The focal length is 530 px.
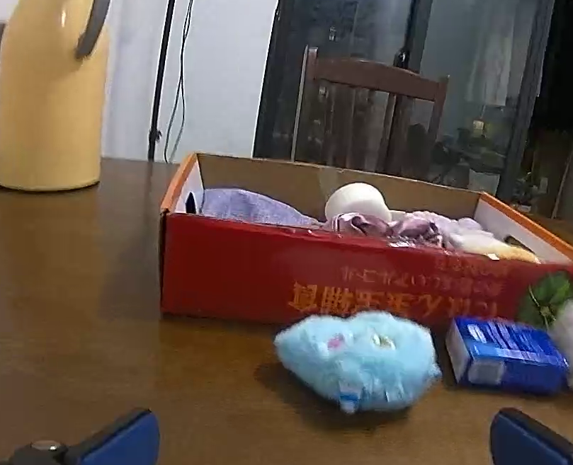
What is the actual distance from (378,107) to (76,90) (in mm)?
1139

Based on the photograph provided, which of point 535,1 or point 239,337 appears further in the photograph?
point 535,1

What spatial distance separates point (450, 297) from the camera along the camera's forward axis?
1.169 feet

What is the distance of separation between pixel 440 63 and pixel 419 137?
93.4 centimetres

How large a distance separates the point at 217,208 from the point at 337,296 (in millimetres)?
169

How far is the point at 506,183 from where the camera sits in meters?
2.268

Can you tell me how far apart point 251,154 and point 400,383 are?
191.0 cm

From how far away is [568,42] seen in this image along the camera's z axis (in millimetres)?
2306

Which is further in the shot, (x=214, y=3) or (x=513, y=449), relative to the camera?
(x=214, y=3)

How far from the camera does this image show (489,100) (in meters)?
2.226

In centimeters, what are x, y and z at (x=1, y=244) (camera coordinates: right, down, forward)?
(-25.0, 0.5, 41.6)

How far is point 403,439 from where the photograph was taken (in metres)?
0.253

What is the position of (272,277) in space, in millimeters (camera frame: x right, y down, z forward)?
(-9, 29, 334)

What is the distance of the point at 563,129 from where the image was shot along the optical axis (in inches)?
97.10

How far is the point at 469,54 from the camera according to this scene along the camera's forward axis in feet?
7.083

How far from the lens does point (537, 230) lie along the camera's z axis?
44.7 centimetres

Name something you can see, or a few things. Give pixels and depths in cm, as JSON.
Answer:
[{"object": "yellow thermos jug", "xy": [50, 65], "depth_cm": 52.7}, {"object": "blue tissue pack", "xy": [505, 354], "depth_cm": 30.3}, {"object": "red cardboard box", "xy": [260, 270], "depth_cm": 33.1}, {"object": "light blue plush toy", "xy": [358, 352], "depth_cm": 26.5}]

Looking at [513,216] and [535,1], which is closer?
[513,216]
